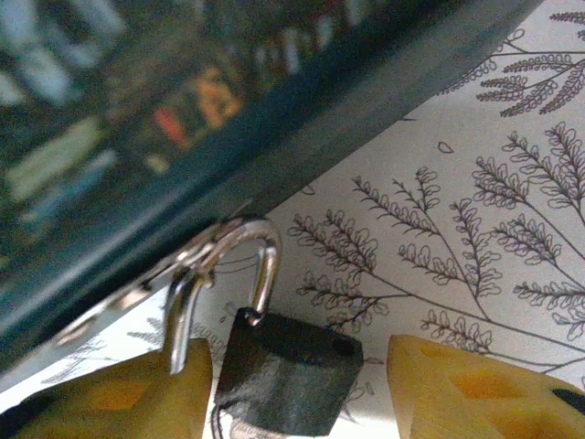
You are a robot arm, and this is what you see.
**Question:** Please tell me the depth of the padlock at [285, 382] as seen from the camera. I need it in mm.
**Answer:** 81

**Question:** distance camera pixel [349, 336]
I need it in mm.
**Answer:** 98

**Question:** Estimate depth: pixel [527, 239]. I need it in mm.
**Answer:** 92

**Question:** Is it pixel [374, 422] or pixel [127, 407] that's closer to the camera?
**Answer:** pixel [127, 407]

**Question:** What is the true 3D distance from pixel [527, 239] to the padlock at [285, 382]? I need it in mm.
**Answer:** 71

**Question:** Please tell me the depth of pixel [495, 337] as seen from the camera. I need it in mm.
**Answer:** 94

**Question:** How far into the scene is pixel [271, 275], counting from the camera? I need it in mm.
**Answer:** 87

